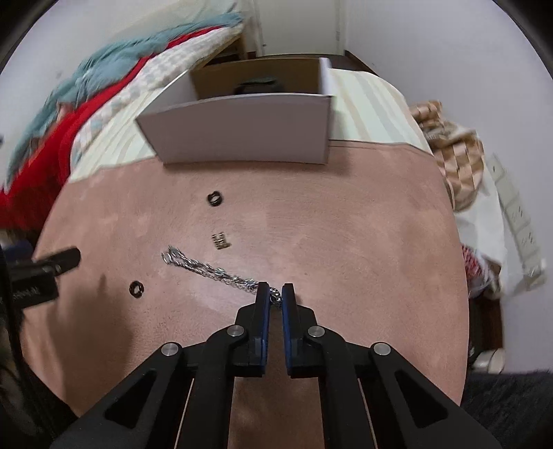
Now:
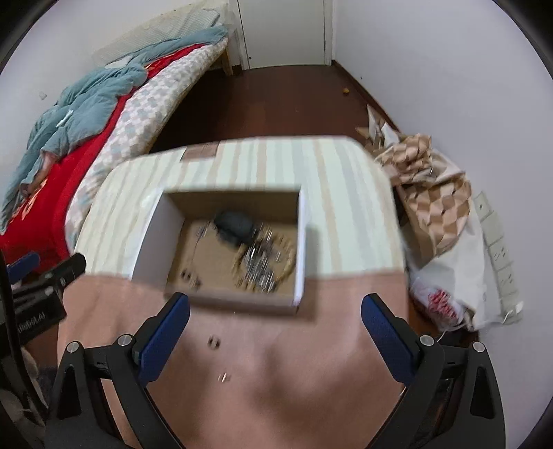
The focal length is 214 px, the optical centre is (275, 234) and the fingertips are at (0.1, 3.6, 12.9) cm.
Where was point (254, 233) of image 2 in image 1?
[277, 88]
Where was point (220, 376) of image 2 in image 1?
[217, 234]
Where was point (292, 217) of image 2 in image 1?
[313, 86]
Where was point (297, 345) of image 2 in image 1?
[329, 193]
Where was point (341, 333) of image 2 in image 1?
[379, 184]
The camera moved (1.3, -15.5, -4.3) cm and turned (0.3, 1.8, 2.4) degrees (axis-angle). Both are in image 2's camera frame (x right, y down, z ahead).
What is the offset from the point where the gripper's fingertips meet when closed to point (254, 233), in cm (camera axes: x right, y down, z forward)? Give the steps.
In image 1: (277, 88)
Lens distortion: too large to triangulate
Depth ≈ 23.3 cm
Right of the camera = (x - centre x) * depth / focal length = (254 - 275) * 23.3 / 214 = -2.3 cm
Down from the camera = (y - centre y) * depth / focal length = (233 - 234) * 23.3 / 214 = -0.1 cm
Offset = (right, down, depth) - fingertips = (-2.3, -0.1, 23.3) - (0.1, 3.6, 12.9) = (-2.4, -3.7, 10.4) cm
If I closed now, would that point be between the fingertips? no
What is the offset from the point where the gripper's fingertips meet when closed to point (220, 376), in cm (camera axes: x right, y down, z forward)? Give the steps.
In image 1: (217, 234)
Lens distortion: too large to triangulate
Depth ≈ 20.1 cm
Right of the camera ≈ -6.4 cm
Down from the camera ≈ 16.4 cm
Offset = (right, down, depth) - fingertips = (-6.4, 16.4, 20.1) - (0.1, 3.6, 12.9) = (-6.5, 12.8, 7.2) cm
If I closed now, would that point be between the fingertips? no
